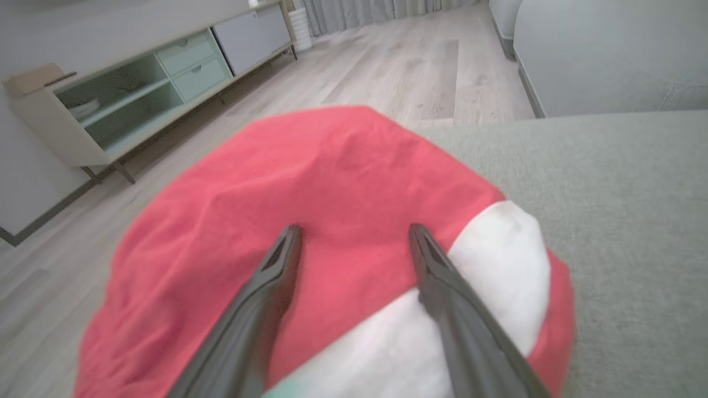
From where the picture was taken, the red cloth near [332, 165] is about 10.5 cm away.
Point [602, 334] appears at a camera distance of 12.3 cm.
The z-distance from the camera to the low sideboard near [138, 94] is 133.8 cm.
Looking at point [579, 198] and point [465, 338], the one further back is point [579, 198].
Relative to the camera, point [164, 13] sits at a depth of 165.3 cm.
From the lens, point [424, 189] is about 10.3 cm away.
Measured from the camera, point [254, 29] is 200.9 cm away.
